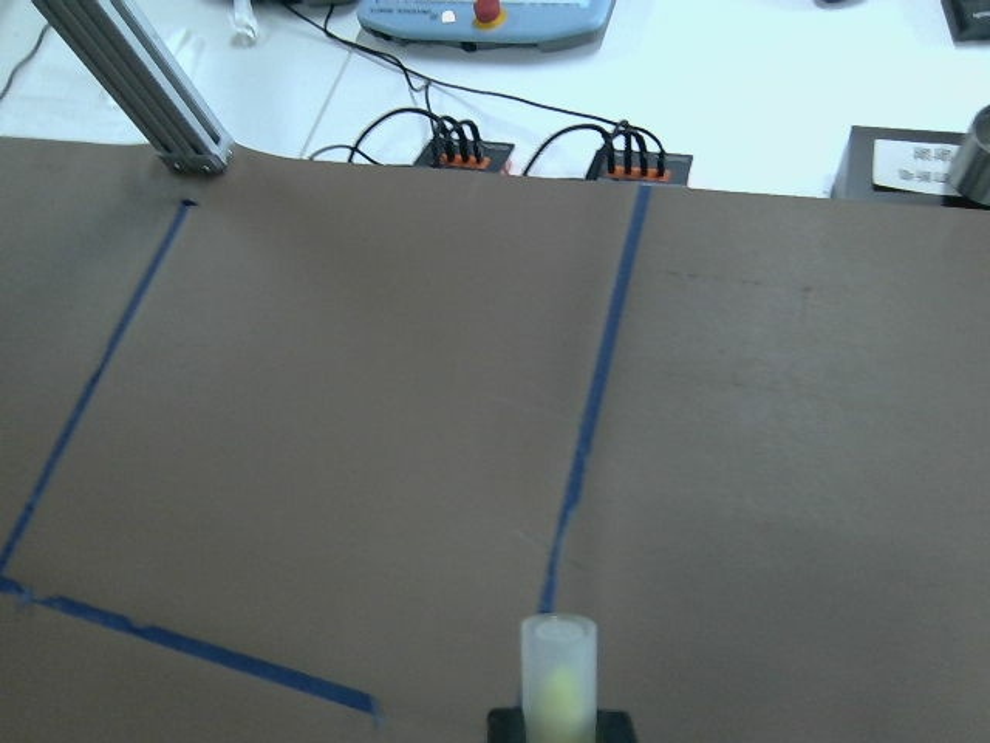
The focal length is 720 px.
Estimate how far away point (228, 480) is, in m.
0.529
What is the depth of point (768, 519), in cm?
43.0
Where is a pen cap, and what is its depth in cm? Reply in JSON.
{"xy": [559, 641], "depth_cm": 14.2}
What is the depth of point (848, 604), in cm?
39.9
